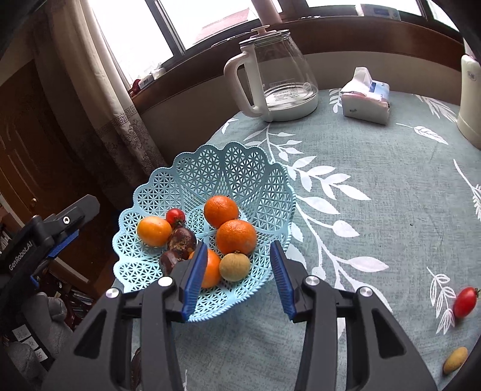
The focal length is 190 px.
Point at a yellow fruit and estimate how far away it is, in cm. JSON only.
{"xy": [234, 266], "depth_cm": 15.1}
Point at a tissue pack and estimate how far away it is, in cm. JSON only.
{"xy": [364, 98], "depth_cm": 23.3}
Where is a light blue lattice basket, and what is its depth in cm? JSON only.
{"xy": [241, 173], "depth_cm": 23.9}
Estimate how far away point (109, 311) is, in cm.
5.1
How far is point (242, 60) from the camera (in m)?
0.266
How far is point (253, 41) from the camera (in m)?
0.250
